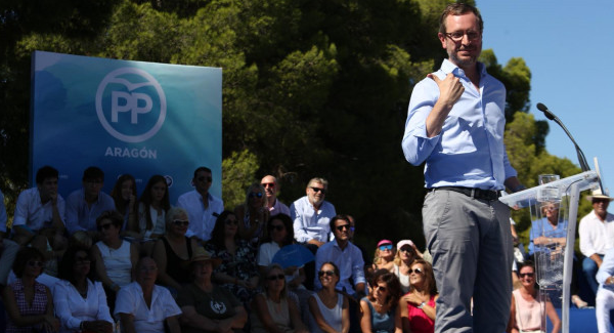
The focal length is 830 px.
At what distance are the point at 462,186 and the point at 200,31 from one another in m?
12.6

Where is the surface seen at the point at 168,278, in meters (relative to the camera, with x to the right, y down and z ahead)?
(-1.27, 1.02, 7.60)

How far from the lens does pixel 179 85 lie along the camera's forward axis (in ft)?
30.2

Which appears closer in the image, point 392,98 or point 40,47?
point 40,47

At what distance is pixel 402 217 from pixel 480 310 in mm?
15458

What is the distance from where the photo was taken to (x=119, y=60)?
343 inches

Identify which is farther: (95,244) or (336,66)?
(336,66)

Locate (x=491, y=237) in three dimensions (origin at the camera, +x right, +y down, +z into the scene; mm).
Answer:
(750, 287, 3374)

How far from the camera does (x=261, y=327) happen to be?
778 centimetres

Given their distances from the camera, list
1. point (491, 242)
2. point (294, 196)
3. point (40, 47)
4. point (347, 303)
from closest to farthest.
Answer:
point (491, 242), point (347, 303), point (40, 47), point (294, 196)

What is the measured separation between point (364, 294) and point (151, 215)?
2.45m

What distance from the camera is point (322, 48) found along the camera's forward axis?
57.2ft

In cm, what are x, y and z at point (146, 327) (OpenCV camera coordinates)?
(-136, 137, 704)

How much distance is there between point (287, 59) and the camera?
16798 millimetres

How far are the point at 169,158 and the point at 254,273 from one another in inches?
65.6

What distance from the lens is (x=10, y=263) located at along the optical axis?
6875 mm

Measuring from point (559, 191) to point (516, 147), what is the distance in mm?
18974

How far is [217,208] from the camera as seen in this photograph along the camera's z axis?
8.85 metres

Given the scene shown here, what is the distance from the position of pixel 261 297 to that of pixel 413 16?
1380 cm

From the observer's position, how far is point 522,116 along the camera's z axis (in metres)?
23.1

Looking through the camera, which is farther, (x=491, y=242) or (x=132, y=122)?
(x=132, y=122)

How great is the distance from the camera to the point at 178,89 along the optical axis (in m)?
9.20

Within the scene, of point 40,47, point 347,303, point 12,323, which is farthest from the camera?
point 40,47
